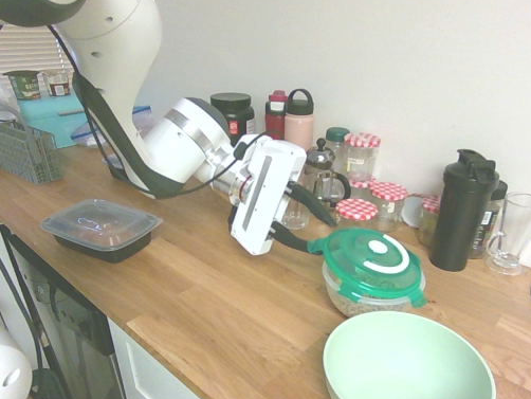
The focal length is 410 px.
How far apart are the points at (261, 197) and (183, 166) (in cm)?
13.5
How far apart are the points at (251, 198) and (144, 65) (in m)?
0.28
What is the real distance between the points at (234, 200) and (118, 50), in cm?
31.6
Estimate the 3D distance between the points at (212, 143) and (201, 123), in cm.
3.8
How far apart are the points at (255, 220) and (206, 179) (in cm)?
11.9
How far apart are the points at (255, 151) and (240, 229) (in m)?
0.14
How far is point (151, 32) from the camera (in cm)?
46.9
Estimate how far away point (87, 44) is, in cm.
44.2
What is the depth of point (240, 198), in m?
0.71
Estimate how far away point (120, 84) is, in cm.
48.7
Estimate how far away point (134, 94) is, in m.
0.51
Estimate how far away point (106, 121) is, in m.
0.52
